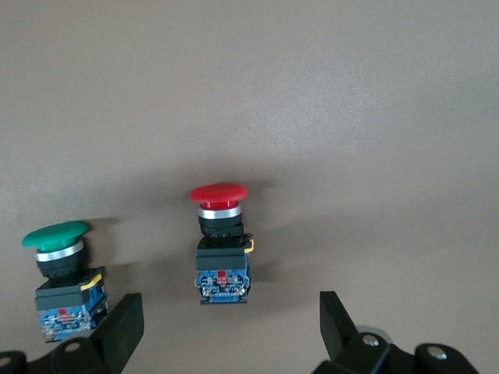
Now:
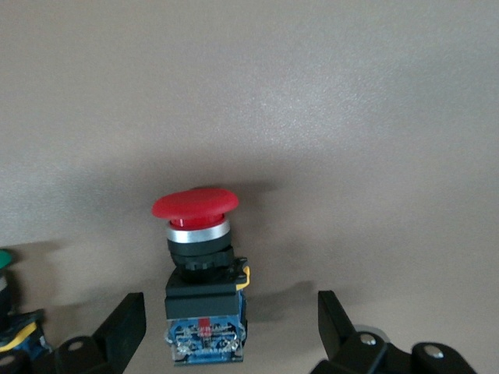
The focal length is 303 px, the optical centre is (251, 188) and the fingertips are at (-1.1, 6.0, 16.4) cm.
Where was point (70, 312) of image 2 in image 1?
[123, 269]
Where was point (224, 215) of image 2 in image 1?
[238, 201]
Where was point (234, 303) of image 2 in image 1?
[243, 261]
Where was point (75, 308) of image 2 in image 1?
[127, 267]
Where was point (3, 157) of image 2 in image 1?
[83, 157]
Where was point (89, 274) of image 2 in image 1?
[138, 242]
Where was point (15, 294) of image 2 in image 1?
[87, 254]
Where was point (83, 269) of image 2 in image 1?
[135, 238]
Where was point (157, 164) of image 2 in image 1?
[191, 165]
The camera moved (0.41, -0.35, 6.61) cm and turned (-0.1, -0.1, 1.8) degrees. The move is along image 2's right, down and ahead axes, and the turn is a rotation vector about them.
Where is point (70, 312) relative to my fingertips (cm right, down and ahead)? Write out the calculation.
In image 1: (123, 269)
Lens distortion: small
With the camera's turn undone = (123, 269) rotated by (0.1, 0.1, -1.8) degrees = (126, 272)
Disparity in x = 126 - 70 = 56 px
Pixels from centre = 126 - 251 = -125 px
Depth = (focal length · move right - pixels from centre · move ahead) / disparity = (303 · 0.41 - (-125) · 6.61) / 56 = (124.23 - (-826.25)) / 56 = 950.48 / 56 = 17.0 cm
Right of the camera ≈ -10.3 cm
Down from the camera ≈ 7.1 cm
From the fingertips = (right, down, depth) - fingertips = (-10.3, 7.1, 17.0) - (-1.1, 6.0, 16.4) = (-9.2, 1.1, 0.6) cm
Is that point where the fingertips would close? no
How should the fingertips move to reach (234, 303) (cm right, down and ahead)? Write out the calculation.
In image 1: (243, 261)
Lens distortion: small
With the camera's turn undone = (243, 261) rotated by (0.1, 0.1, -1.8) degrees = (246, 261)
Disparity in y = 261 - 303 = -42 px
Pixels from centre = 261 - 188 = 73 px
Depth = (focal length · move down - pixels from centre · move ahead) / disparity = (303 · (-0.35) - 73 · 6.61) / (-42) = (-106.05 - 482.53) / (-42) = -588.58 / (-42) = 14.0 cm
Right of the camera = (x - centre x) · depth / focal length = (234 - 251) · 14.0 / 303 = -0.8 cm
Down from the camera = (y - centre y) · depth / focal length = (303 - 188) · 14.0 / 303 = 5.3 cm
From the fingertips = (right, down, depth) - fingertips = (-0.8, 5.3, 14.0) - (-1.1, 6.0, 16.4) = (0.3, -0.7, -2.4) cm
Is that point where the fingertips would close? yes
